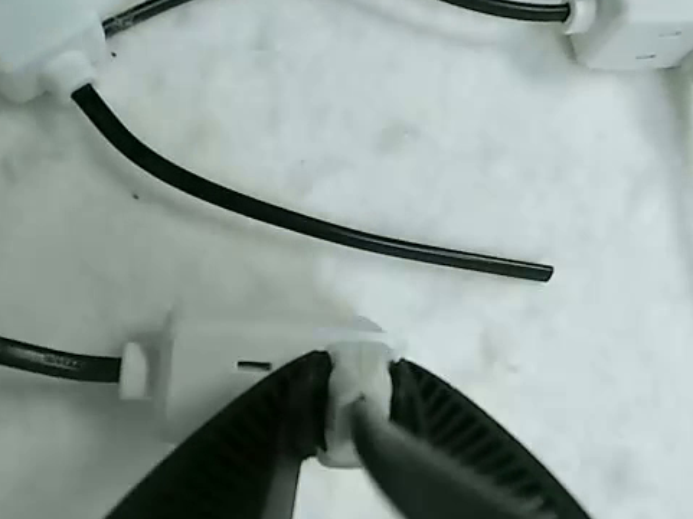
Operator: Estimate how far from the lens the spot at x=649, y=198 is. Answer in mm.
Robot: 178 millimetres.
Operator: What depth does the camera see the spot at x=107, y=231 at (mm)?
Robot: About 156 millimetres.
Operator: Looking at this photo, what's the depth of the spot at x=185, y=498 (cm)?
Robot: Approximately 9 centimetres.
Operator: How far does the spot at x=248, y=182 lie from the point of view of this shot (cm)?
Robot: About 16 centimetres from the camera.
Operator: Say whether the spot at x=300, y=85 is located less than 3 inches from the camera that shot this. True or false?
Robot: false
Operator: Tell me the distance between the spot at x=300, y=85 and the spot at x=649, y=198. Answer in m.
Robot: About 0.10 metres, straight-line.
